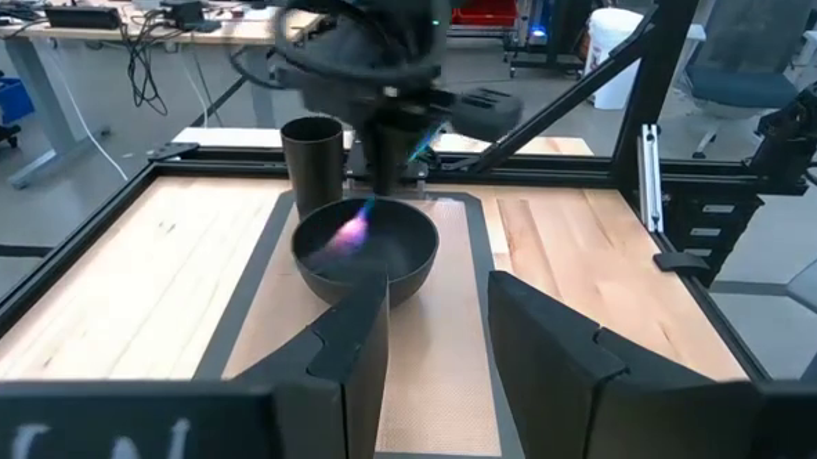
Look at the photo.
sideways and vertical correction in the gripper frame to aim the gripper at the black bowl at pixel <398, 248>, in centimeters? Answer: left 1.4, then down 15.3
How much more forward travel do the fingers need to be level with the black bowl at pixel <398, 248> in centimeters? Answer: 37.3
